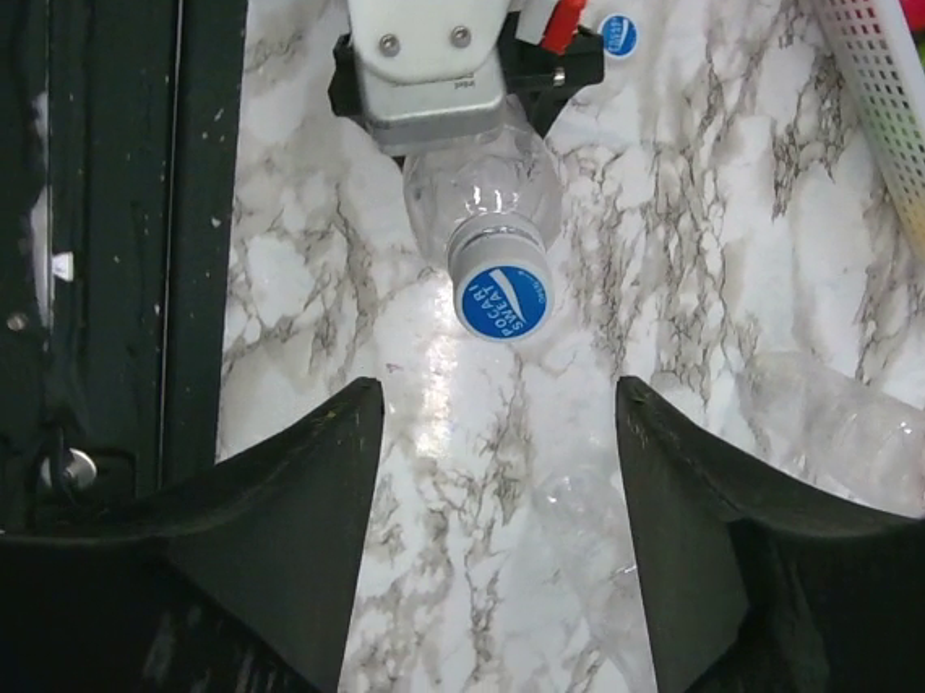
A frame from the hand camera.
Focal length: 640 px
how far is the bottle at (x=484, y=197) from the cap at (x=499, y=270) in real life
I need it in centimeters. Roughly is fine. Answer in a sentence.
The direct distance between the cap at (x=499, y=270) and the bottle at (x=484, y=197) works out to 4 cm.

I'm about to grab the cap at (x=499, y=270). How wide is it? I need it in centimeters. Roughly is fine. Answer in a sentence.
The cap at (x=499, y=270) is roughly 3 cm across.

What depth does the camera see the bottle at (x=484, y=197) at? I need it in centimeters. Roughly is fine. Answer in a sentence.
Seen from the camera, the bottle at (x=484, y=197) lies at a depth of 21 cm.

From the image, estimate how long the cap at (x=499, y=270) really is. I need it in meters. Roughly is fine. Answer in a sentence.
At full length, the cap at (x=499, y=270) measures close to 0.04 m.

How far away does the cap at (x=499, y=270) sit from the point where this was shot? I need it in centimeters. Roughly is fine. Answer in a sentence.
In camera coordinates, the cap at (x=499, y=270) has a depth of 18 cm.

